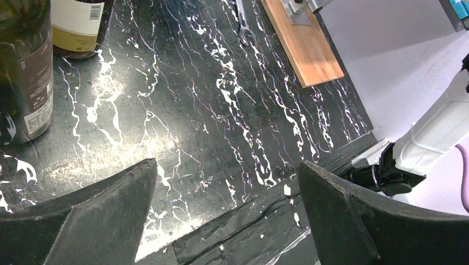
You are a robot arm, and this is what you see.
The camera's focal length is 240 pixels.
Query: If the image is rotated 180 degrees, which side of the bottle at x=26, y=79 does the small wrench at x=245, y=33 end up on: right or left?
Result: Left
Query: In Hebrew reading order, which of the bottle at x=26, y=79 or the small wrench at x=245, y=33 would be read first?
Result: The small wrench
Query: Towing the bottle at x=26, y=79 and the small wrench at x=245, y=33 away from the lens together, is the small wrench at x=245, y=33 the trailing one?
Result: No
